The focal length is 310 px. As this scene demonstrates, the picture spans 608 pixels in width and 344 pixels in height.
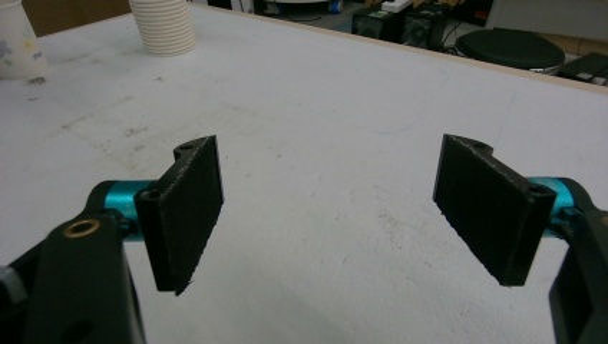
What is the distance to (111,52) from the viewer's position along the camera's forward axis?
0.452m

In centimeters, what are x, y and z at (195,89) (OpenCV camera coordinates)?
(-12.4, -9.6, 35.9)

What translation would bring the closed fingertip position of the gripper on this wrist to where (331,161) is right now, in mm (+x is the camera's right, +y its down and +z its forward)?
(15, -18, 144)

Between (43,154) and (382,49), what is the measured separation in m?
0.407

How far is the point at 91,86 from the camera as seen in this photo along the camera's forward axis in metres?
0.372

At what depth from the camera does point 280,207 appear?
0.221 meters

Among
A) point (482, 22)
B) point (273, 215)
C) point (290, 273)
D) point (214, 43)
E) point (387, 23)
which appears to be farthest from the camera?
point (482, 22)

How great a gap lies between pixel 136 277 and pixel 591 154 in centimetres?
35.1

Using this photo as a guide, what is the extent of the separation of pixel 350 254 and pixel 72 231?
151 mm

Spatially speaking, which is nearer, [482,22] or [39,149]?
[39,149]

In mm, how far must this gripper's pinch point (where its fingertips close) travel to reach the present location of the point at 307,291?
85

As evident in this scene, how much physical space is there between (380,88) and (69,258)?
33.6 cm

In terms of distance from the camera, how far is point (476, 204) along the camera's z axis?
0.094m

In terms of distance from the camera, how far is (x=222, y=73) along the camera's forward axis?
0.387 meters

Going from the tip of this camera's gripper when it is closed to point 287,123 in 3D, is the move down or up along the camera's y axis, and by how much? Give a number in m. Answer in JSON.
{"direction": "up", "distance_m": 0.055}

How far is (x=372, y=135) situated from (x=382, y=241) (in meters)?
0.115

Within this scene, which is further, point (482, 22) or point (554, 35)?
point (482, 22)

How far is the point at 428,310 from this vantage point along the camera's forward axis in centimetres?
16.4

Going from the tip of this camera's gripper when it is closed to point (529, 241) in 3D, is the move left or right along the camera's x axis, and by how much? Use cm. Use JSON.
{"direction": "right", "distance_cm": 4.8}

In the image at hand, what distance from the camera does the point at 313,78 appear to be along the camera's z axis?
371mm

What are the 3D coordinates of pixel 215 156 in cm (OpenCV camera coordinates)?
(-3.3, -0.6, 11.6)

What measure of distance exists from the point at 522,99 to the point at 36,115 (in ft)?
1.669

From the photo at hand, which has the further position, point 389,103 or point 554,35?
point 554,35

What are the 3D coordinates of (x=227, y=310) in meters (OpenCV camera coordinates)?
(-0.041, 0.074, 0.167)

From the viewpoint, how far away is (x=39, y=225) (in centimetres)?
21.4

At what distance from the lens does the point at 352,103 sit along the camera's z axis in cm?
32.3

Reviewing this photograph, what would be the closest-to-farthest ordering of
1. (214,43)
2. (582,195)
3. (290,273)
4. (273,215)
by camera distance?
(582,195) → (290,273) → (273,215) → (214,43)
